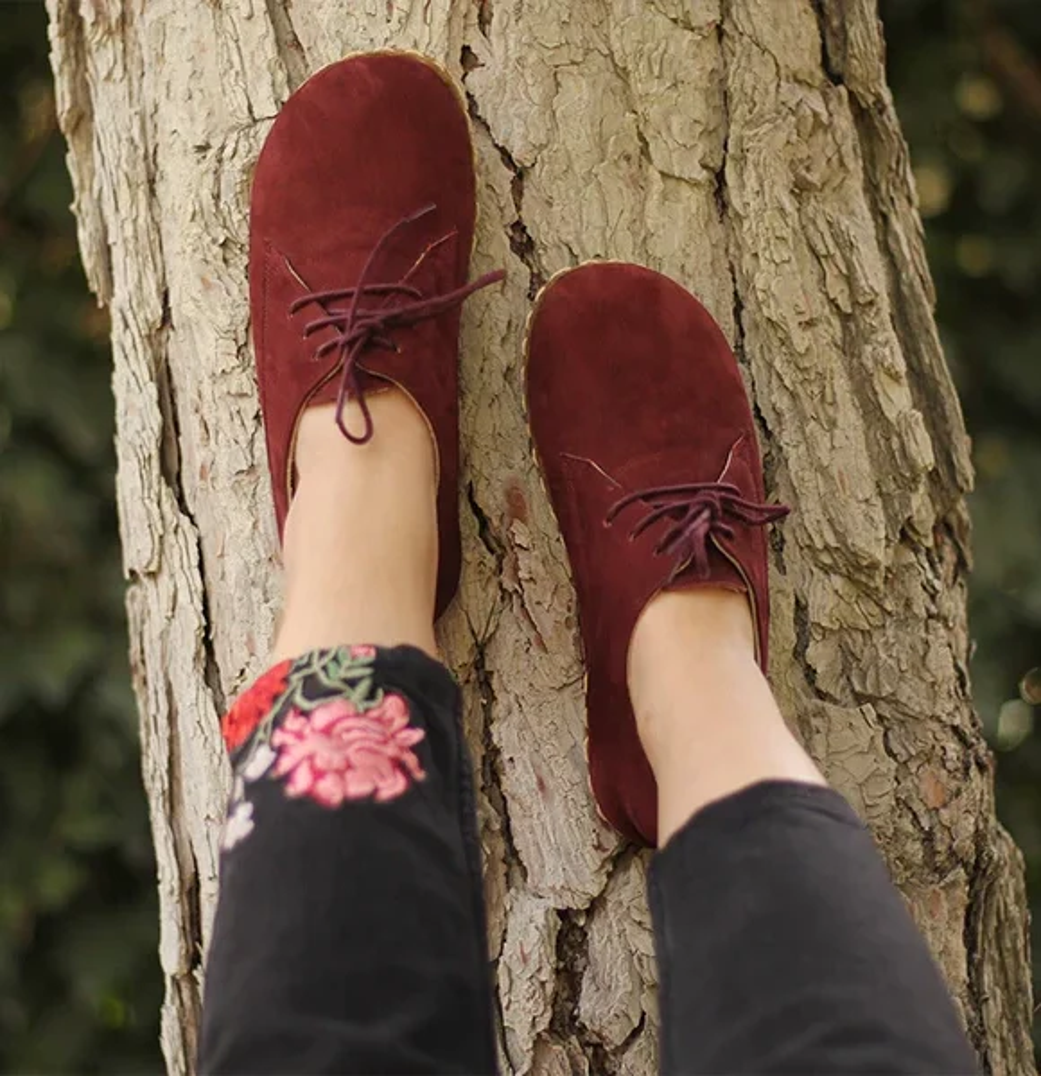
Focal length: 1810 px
1. What's the z-distance of pixel (774, 332) from the camera?
Approx. 79.4cm
2. What's the z-distance of pixel (666, 284) from the camera?
Approx. 78.9cm
3. What's the z-distance of the dark grey jeans from the camera?
Approx. 61.3cm
4. What's the z-distance of the burgundy suede shoe at (641, 483) from the camera?
Approx. 79.5cm
5. What's the z-distance of pixel (277, 442) from the camera?
Approx. 76.3cm
6. What's the z-distance of pixel (284, 189) from the camera?
Approx. 78.4cm
7. Please give distance of the burgundy suede shoe at (641, 483) from the dark grey jeans at (415, 906).
Approx. 25.2cm
